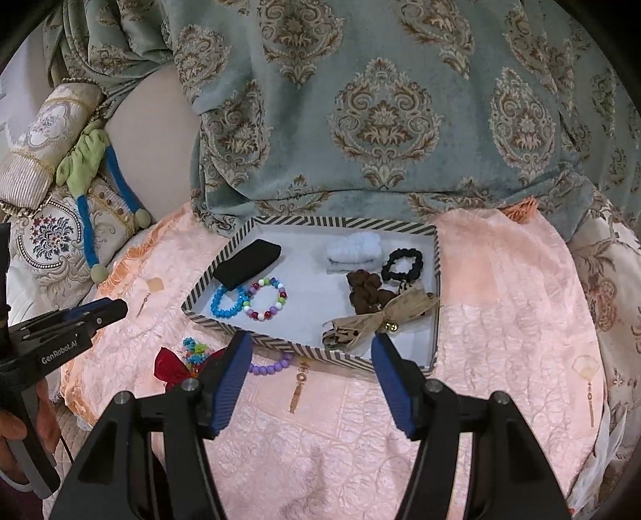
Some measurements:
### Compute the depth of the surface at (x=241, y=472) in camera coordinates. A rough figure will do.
roughly 0.18 m

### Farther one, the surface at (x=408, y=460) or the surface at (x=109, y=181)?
the surface at (x=109, y=181)

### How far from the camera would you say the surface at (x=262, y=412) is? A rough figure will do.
roughly 0.23 m

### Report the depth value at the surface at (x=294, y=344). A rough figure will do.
roughly 0.24 m

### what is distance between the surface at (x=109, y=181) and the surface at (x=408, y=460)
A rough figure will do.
roughly 1.13 m

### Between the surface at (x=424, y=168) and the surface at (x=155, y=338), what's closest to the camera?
the surface at (x=155, y=338)

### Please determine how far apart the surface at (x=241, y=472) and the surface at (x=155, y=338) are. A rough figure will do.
roughly 0.24 m

